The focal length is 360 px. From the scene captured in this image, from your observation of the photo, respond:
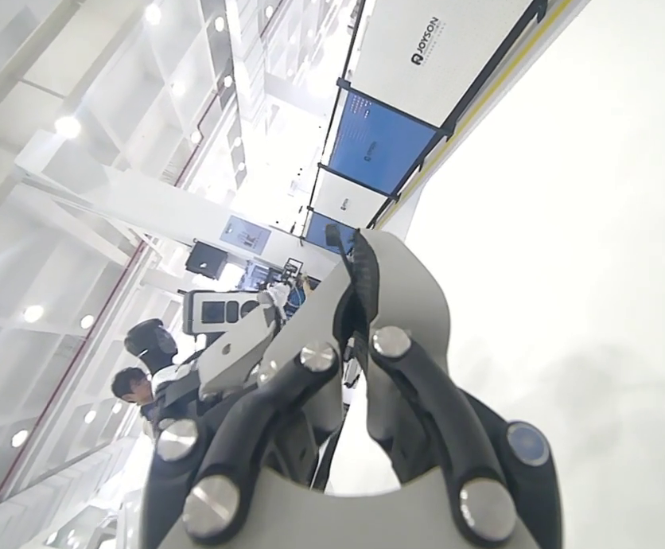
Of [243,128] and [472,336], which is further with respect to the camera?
[243,128]

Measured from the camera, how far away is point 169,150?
16.286 feet

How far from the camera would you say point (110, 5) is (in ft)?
11.151

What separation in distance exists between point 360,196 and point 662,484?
12.815ft

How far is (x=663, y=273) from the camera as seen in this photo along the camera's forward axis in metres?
0.156

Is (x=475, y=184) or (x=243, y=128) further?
(x=243, y=128)

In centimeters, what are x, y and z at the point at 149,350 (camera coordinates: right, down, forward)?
(-66.7, 27.8, 146.6)

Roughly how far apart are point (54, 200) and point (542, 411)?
4.971 m

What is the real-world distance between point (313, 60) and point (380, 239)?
6.338m

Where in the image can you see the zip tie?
(340,248)

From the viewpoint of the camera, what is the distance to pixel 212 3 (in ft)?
14.428

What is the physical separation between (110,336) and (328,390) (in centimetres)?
584.9

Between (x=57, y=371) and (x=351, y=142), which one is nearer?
(x=351, y=142)

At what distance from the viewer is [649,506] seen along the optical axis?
0.443 ft

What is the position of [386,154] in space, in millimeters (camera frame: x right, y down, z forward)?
(518, -1099, 3139)

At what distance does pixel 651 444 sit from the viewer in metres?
0.141

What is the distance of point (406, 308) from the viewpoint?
0.337 ft

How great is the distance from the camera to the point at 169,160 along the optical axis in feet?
16.481
